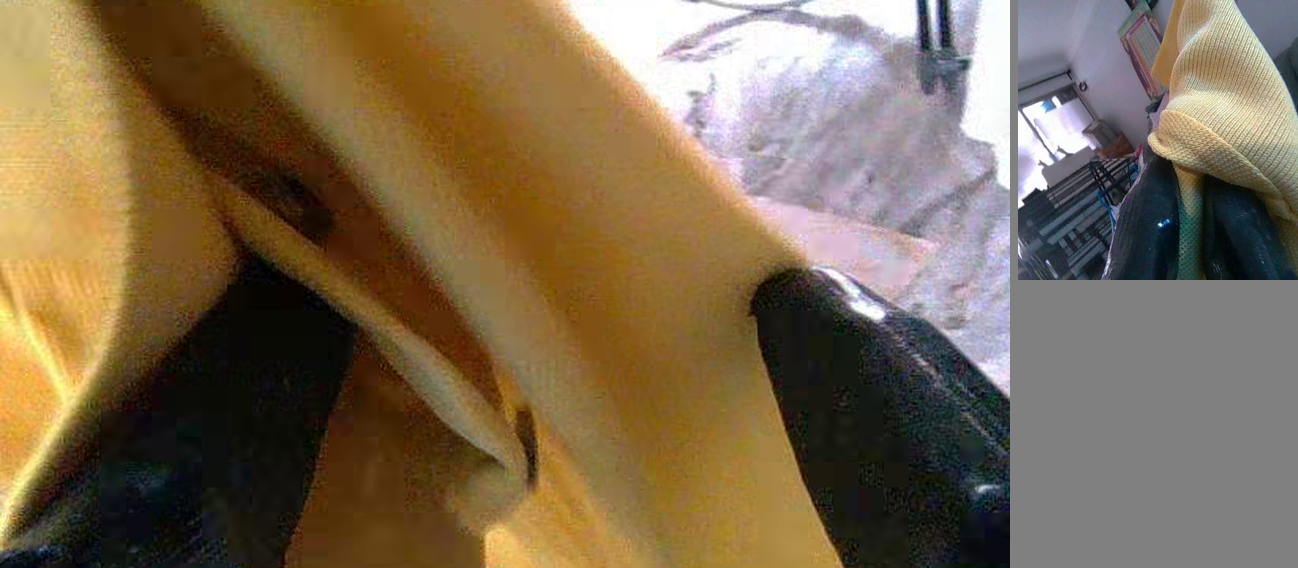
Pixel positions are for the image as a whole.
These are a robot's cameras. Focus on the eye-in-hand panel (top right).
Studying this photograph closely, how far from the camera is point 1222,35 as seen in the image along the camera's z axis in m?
0.084

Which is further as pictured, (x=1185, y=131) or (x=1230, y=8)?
(x=1230, y=8)

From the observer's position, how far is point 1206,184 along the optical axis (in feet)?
0.210

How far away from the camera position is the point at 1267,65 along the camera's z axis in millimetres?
75

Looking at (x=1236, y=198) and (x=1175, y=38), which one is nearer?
(x=1236, y=198)

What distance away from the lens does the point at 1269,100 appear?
6.9cm

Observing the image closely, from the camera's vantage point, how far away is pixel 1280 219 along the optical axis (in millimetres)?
63

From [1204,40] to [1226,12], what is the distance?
0.051 ft

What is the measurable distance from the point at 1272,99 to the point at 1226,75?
1.8 centimetres

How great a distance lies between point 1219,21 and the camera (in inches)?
3.45

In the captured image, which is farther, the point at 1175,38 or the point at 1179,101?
the point at 1175,38

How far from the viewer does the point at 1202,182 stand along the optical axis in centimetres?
6.4

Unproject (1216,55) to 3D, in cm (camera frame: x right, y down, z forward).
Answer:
(2.1, -3.0, 8.2)

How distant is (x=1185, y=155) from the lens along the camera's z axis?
6.4cm

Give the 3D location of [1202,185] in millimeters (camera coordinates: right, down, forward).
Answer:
(12, 12, 64)

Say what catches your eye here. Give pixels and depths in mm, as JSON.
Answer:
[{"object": "yellow fabric", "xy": [1230, 105], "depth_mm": 70}]
